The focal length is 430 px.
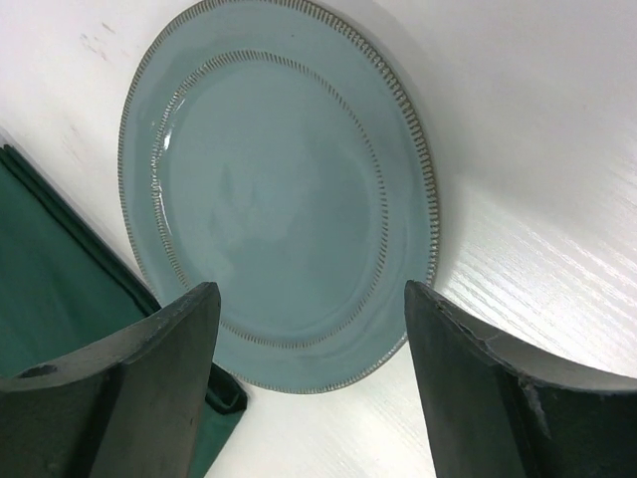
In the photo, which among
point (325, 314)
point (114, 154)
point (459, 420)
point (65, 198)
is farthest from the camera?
point (65, 198)

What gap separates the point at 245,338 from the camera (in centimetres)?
27.6

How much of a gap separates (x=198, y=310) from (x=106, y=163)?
258 millimetres

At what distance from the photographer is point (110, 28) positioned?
0.29 metres

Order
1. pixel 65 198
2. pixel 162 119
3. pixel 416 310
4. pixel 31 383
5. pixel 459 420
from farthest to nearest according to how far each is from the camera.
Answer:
pixel 65 198 → pixel 162 119 → pixel 416 310 → pixel 459 420 → pixel 31 383

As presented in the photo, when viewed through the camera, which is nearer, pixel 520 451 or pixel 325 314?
pixel 520 451

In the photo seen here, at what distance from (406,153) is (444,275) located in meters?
0.06

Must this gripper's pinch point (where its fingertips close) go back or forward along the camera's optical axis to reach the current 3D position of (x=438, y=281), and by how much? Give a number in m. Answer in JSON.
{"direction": "forward", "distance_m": 0.060}

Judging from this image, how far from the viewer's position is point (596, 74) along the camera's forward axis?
15.9 centimetres

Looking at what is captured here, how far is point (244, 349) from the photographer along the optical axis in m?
0.28

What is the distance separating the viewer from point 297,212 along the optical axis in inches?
9.38

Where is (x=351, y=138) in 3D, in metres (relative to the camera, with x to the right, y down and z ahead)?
(0.016, -0.048, 0.206)

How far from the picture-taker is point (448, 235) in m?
0.20

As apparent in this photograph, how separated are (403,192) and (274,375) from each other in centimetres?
14.2

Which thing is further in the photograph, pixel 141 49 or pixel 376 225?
pixel 141 49

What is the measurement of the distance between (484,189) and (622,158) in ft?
0.17

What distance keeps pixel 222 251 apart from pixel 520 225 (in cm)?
17.4

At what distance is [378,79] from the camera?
0.18 metres

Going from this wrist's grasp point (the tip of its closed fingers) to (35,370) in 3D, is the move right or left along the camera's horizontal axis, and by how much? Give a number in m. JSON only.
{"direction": "left", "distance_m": 0.047}

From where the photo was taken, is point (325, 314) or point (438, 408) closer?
point (438, 408)

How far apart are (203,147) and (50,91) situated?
18.3cm

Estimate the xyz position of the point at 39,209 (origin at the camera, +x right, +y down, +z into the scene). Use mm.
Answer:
(-238, -25, 363)

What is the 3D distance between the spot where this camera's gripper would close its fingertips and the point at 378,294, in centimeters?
7.5

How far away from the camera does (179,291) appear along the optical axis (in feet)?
0.98

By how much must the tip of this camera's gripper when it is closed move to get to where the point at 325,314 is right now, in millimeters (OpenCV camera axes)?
(7, 25, 93)

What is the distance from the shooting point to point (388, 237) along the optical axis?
204 millimetres

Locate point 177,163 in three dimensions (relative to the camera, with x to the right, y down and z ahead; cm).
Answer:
(-9.1, -4.8, 27.5)
